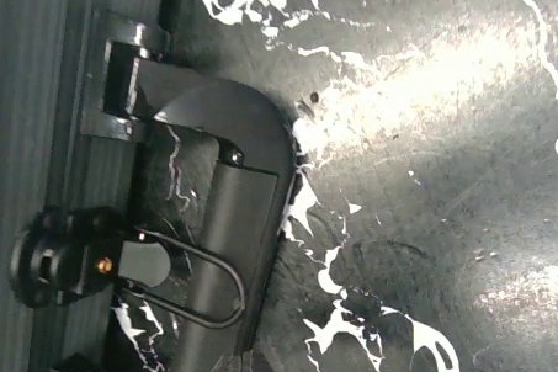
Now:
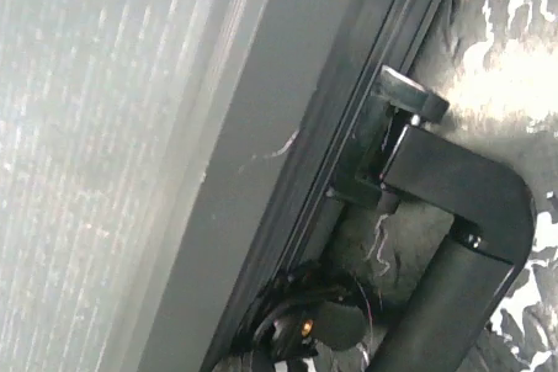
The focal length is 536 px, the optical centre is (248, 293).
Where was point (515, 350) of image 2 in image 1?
[309, 252]
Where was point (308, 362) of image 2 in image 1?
[145, 309]
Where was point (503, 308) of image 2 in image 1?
[289, 215]
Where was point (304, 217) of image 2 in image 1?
[47, 143]
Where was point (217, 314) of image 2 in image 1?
out of view
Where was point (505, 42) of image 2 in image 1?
out of view
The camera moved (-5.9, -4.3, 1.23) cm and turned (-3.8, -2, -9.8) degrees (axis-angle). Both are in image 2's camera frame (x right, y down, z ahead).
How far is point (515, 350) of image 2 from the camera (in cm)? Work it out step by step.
Match in image 1: (309, 252)
Lens distortion: small
Corrected for the turn = (309, 252) rotated by (3.8, 2, 9.8) degrees = (338, 229)
Parallax in x = 338 − 515 = -177 px
Pixels from centre = 338 − 248 = 90 px
Depth = (focal length × move right − pixels from centre × move ahead) / parallax = (536 × (-5.9) − 90 × 1.23) / (-177) = (-3162.4 − 110.7) / (-177) = -3273.1 / (-177) = 18.5 cm
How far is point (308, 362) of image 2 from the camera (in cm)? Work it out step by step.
Match in image 1: (145, 309)
Lens distortion: small
Corrected for the turn = (145, 309) rotated by (3.8, 2, 9.8) degrees = (166, 258)
Parallax in x = 166 − 308 = -142 px
Pixels from centre = 166 − 248 = -82 px
Depth = (focal length × move right − pixels from centre × move ahead) / parallax = (536 × (-5.9) − (-82) × 1.23) / (-142) = (-3162.4 − (-100.86)) / (-142) = -3061.54 / (-142) = 21.6 cm
